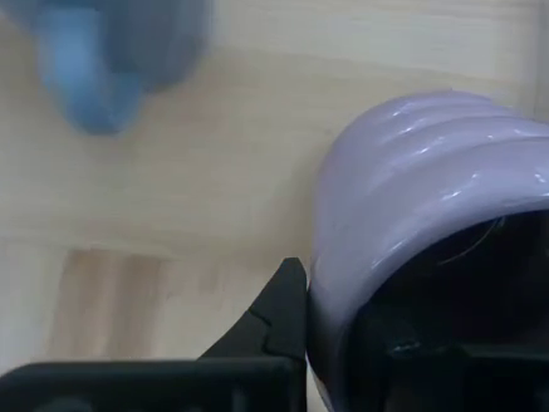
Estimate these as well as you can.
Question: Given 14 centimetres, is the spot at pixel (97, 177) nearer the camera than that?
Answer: No

